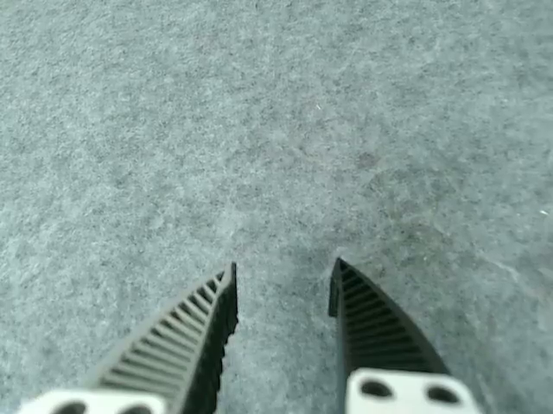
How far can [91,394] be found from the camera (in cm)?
7.2

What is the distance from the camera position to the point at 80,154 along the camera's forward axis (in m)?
0.204

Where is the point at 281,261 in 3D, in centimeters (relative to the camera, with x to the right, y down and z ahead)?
(0.6, 2.4, 16.0)

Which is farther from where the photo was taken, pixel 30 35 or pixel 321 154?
pixel 30 35

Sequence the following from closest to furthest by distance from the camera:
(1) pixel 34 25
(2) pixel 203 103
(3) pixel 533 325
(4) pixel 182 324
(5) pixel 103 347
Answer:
(4) pixel 182 324 < (3) pixel 533 325 < (5) pixel 103 347 < (2) pixel 203 103 < (1) pixel 34 25

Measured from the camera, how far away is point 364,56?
0.641 ft

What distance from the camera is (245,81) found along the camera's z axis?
204 mm

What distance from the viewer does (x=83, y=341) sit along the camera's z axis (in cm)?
16.1

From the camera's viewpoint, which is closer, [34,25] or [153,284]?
[153,284]

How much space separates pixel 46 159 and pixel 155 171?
2.51 inches

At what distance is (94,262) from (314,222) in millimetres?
99

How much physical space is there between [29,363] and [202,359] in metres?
0.117

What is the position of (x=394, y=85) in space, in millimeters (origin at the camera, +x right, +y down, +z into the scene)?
(59, -54, 184)

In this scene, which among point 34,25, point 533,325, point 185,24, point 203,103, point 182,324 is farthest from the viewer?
point 34,25

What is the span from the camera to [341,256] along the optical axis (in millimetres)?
157

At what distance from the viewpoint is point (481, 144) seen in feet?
0.540

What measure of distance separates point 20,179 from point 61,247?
0.052 m

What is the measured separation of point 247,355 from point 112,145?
0.125 m

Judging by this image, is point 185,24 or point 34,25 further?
point 34,25

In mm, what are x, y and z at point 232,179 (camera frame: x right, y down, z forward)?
(-16, -10, 180)

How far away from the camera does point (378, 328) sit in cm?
9.5

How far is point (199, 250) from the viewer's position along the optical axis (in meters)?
0.168
